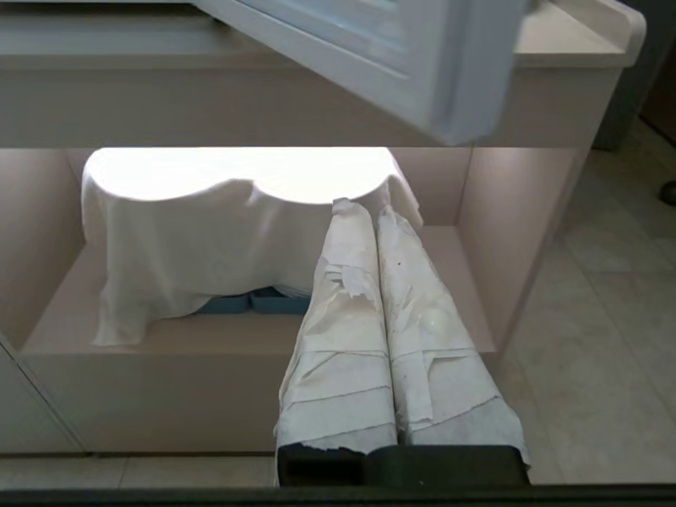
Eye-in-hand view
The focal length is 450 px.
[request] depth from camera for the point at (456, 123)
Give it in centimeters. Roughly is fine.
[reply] 25 centimetres
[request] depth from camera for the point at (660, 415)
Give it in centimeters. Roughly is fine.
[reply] 115 centimetres
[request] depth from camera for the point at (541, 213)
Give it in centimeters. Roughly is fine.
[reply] 62 centimetres
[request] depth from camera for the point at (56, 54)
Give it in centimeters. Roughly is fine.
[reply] 44 centimetres
